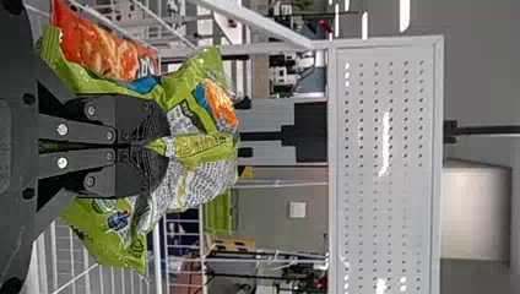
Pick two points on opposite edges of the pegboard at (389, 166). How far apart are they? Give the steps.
Real size: about 18.5 cm
Opposite edges: (330, 166), (439, 166)
Size in pixels = 439 - 330 = 109 px
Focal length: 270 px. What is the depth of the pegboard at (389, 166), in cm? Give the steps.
Distance = focal length * real size / size in pixels = 270 * 18.5 / 109 = 45.8 cm
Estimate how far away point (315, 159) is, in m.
1.52
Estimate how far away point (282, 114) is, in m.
2.22
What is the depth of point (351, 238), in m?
0.49
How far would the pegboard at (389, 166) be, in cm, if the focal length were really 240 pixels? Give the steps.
Distance = focal length * real size / size in pixels = 240 * 18.5 / 109 = 40.7 cm
